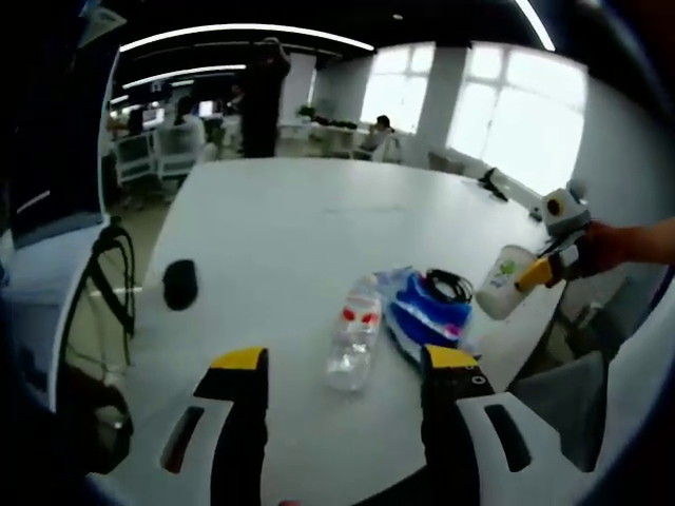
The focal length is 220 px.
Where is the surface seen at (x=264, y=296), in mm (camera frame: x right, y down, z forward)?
(-123, 68, 323)

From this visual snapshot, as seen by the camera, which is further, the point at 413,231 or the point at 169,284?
the point at 413,231

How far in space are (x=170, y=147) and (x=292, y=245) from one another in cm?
214.7

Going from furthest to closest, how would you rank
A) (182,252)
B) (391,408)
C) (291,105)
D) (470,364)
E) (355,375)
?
(291,105) > (182,252) > (355,375) > (391,408) > (470,364)

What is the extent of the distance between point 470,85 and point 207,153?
3291mm

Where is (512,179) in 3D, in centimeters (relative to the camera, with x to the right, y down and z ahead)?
(184.8, -80.3, 188.3)

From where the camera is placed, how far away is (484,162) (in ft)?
7.15

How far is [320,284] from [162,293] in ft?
0.89

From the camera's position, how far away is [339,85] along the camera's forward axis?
4.59 metres

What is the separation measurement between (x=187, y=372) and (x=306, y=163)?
0.94 meters

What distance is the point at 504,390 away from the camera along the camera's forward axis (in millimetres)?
232

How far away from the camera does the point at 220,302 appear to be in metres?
0.29

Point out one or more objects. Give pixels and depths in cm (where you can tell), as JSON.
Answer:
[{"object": "white paper cup", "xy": [504, 281], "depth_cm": 20.9}, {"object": "blue packet", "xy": [417, 316], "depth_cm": 31.0}, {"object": "clear plastic bottle", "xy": [353, 332]}, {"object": "coiled black cable", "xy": [449, 285]}, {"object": "white table", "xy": [306, 211], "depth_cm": 57.0}, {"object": "chair", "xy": [179, 149], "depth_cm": 155.1}]

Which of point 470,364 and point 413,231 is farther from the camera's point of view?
point 413,231

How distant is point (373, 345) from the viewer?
0.29 metres

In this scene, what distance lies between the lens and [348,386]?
234mm

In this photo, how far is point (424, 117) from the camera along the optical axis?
2816mm

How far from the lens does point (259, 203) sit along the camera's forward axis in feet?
1.86
